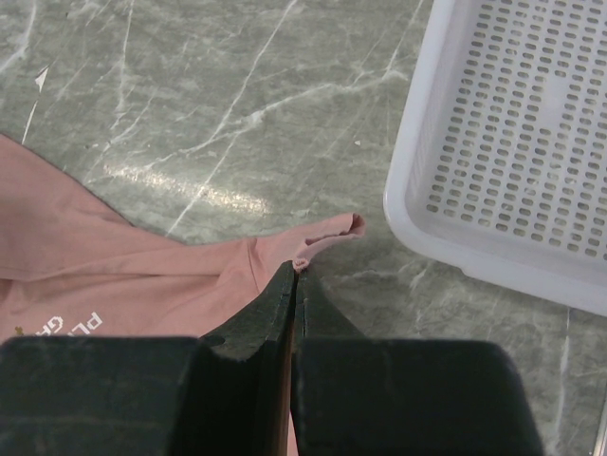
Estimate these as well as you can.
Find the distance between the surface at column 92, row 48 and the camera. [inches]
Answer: 15.1 inches
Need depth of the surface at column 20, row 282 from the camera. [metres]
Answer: 0.368 metres
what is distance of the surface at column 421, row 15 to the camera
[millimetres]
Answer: 360 millimetres
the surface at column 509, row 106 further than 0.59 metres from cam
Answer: No
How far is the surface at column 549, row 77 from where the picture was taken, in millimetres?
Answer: 340 millimetres
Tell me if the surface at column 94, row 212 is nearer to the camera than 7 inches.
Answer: No
